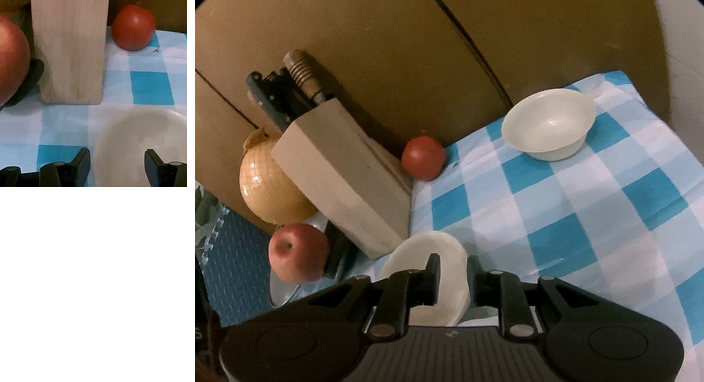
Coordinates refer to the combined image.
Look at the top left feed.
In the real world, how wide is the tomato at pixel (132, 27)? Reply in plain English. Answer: Approximately 2.4 inches.
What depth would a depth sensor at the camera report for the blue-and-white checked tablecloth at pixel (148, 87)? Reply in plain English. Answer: Around 11.2 inches.
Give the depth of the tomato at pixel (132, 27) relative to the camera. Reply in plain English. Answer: It's 11.2 inches away.
